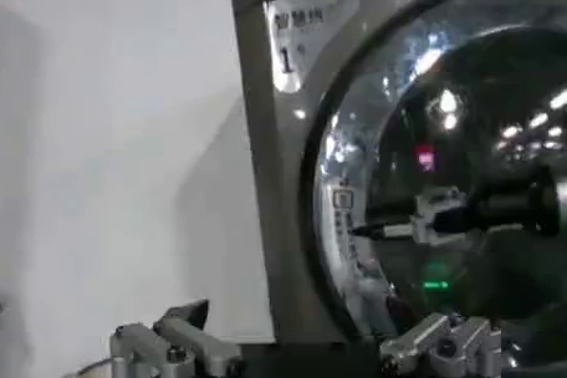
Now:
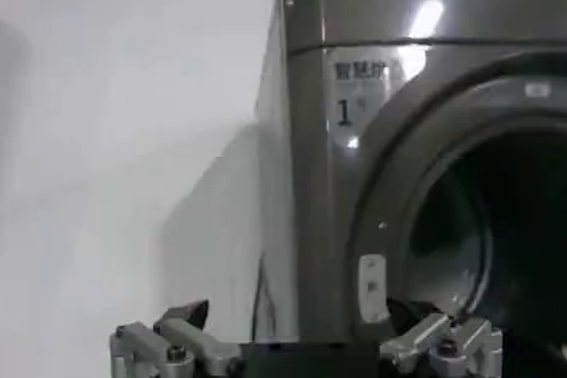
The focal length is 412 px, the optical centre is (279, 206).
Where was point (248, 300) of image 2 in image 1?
[263, 255]
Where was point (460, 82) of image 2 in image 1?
[397, 19]
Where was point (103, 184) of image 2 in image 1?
[122, 158]
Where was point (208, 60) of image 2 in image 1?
[206, 29]
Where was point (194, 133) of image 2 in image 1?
[200, 102]
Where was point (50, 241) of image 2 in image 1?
[82, 213]
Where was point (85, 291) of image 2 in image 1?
[116, 256]
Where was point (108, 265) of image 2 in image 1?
[134, 231]
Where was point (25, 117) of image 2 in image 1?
[48, 102]
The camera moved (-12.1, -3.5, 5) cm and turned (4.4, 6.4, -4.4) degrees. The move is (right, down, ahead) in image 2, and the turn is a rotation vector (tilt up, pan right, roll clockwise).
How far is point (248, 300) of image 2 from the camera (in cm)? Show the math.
In image 1: (263, 255)
Lens distortion: small
Corrected for the turn = (263, 255) rotated by (-4.4, -6.4, 4.4) degrees = (211, 285)
Disparity in x = 211 - 248 = -37 px
Pixels from centre = 211 - 279 = -68 px
Depth = (focal length * move right - pixels from centre * move ahead) / disparity = (412 * (-12.1) - (-68) * 5) / (-37) = (-4985.2 - (-340)) / (-37) = -4645.2 / (-37) = 125.5 cm
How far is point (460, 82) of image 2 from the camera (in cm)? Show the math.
In image 1: (397, 19)
Lens distortion: small
Corrected for the turn = (397, 19) rotated by (-4.4, -6.4, 4.4) degrees = (358, 67)
Disparity in x = 358 - 460 = -102 px
Pixels from centre = 358 - 279 = 79 px
Depth = (focal length * move right - pixels from centre * move ahead) / disparity = (412 * (-12.1) - 79 * 5) / (-102) = (-4985.2 - 395) / (-102) = -5380.2 / (-102) = 52.7 cm
